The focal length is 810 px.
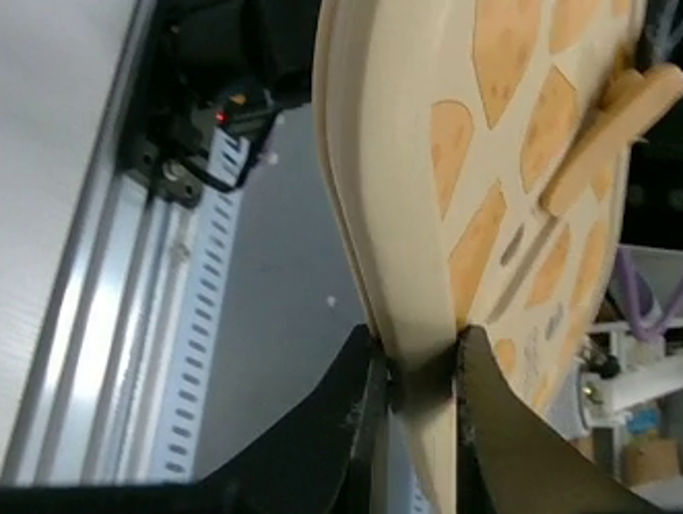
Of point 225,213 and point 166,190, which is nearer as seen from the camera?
point 166,190

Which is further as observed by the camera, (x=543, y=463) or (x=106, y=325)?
(x=106, y=325)

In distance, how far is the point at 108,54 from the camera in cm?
49.1

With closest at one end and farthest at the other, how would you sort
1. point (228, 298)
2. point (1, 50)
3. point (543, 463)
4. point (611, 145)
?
1. point (543, 463)
2. point (611, 145)
3. point (1, 50)
4. point (228, 298)

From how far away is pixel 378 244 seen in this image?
0.355ft

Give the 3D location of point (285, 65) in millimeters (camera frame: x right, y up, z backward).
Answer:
(-32, 111, -470)

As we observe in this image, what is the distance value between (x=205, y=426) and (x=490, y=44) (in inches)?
18.32

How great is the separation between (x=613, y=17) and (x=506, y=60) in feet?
0.182

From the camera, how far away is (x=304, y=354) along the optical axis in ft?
2.157

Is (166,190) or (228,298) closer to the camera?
(166,190)

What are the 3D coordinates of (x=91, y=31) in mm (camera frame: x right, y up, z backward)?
(-145, 131, -480)

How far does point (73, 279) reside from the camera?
452 mm

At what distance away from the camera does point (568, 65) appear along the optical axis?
0.147m

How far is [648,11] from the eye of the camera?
0.571ft

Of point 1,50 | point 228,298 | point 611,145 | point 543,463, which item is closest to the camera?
point 543,463

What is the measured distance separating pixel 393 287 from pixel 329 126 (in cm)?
2.7

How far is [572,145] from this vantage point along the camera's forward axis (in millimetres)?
168

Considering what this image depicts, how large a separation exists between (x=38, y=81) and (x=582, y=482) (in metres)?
0.426

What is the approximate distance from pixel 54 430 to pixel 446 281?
0.360 m

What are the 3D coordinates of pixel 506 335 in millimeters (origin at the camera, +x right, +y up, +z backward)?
(38, -18, -181)

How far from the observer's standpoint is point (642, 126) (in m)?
0.170

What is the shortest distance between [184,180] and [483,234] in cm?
41.3

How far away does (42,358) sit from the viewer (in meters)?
0.430
